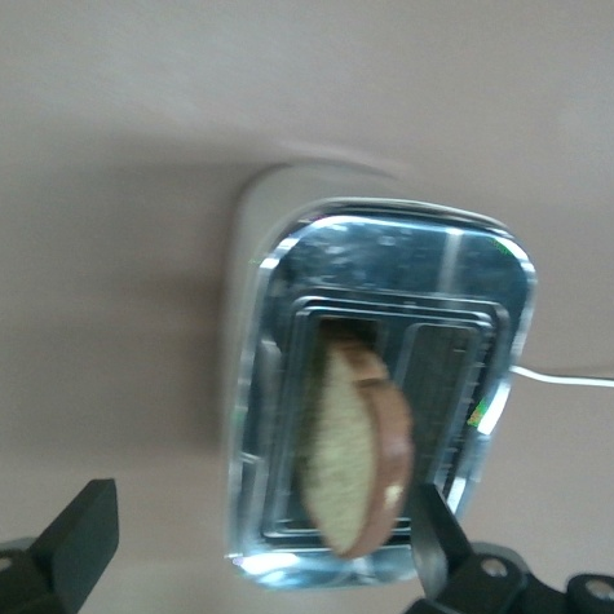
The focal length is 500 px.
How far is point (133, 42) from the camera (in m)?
0.348
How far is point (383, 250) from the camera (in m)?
0.241
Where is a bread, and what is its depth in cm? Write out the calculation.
Location: (356, 449)
Opposite edges: (338, 555), (372, 352)
Apparent span = sqrt((372 - 338)^2 + (555 - 352)^2) = 206 px
Physical span: about 10.5 cm
Depth = focal length * physical span / apparent span = 500 * 10.5 / 206 = 25.5 cm
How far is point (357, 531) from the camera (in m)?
0.238
